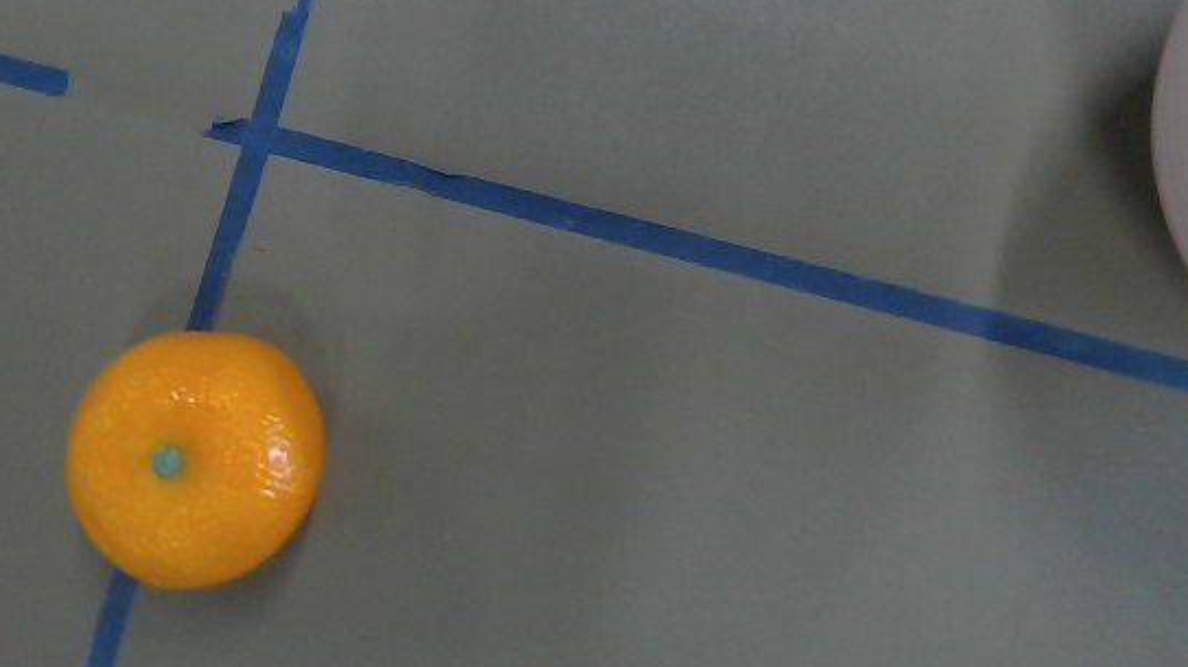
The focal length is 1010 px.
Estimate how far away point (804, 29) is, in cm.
34.8
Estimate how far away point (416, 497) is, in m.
0.336
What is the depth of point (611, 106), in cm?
34.8
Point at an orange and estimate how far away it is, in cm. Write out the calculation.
Position in the image: (195, 447)
Endpoints: (66, 460), (322, 460)
Size in pixels = 322 - 66 = 256 px
Real size ≈ 7.3 cm
Depth = focal length * real size / size in pixels = 1010 * 7.3 / 256 = 28.8 cm
